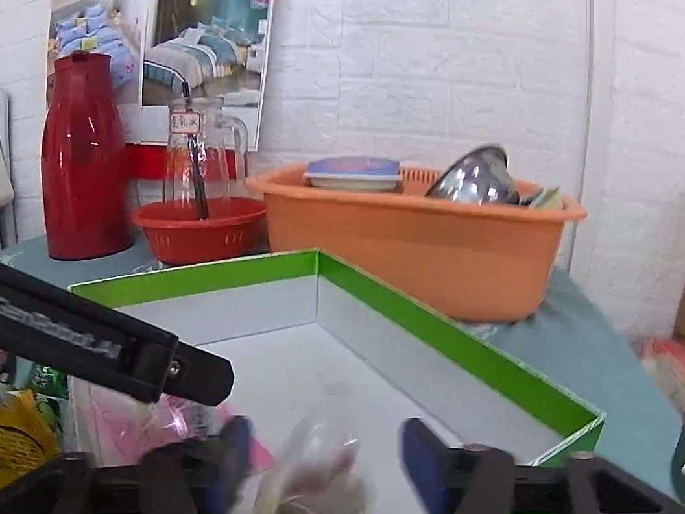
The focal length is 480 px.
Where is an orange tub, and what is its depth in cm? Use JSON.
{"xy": [473, 262], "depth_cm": 40.3}
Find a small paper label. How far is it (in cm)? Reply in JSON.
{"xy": [184, 121], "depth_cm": 54.9}
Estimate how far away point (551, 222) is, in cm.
38.1
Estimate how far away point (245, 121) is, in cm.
61.2
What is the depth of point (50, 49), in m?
0.613
